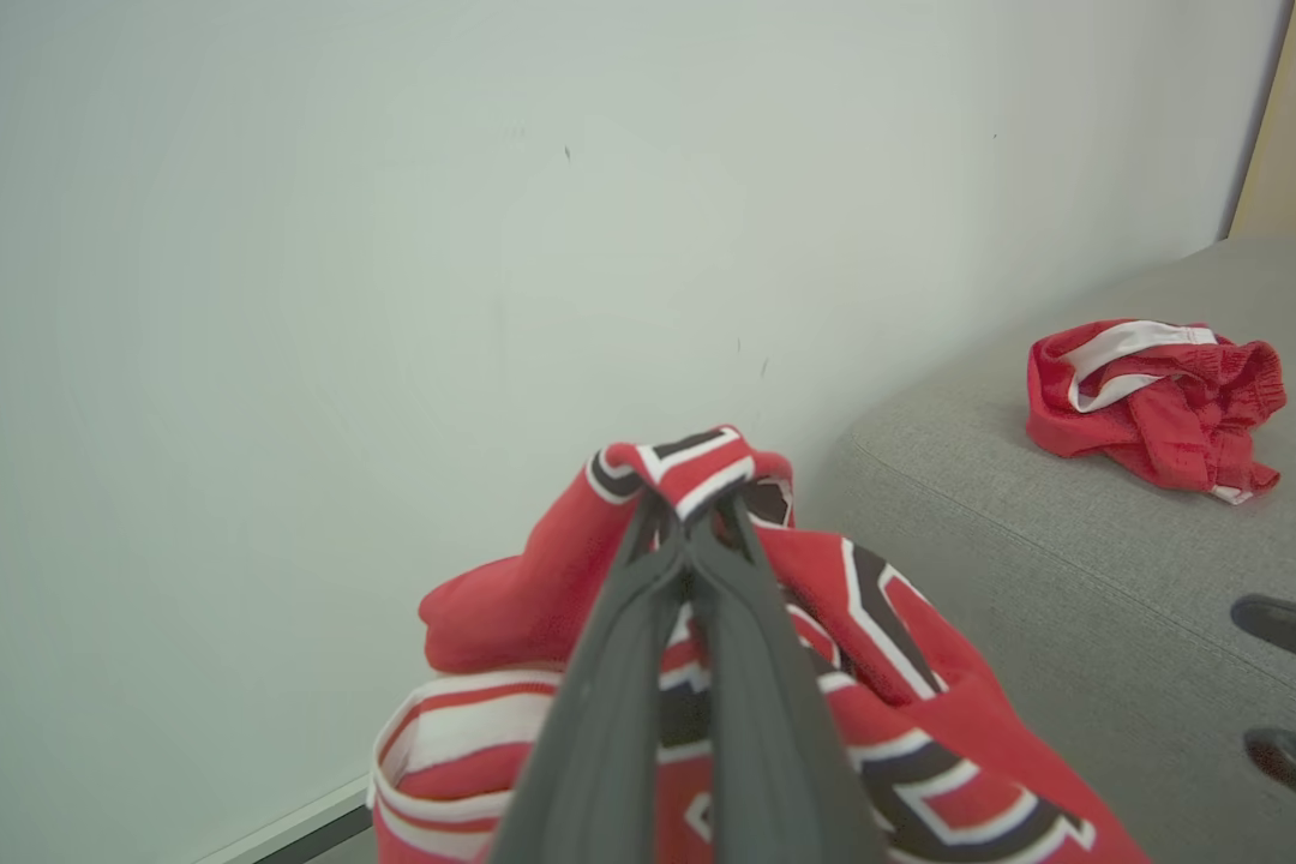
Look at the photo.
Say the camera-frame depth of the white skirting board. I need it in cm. 53.4 cm
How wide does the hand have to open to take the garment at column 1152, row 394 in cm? 11.1 cm
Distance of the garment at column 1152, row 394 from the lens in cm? 41.4 cm
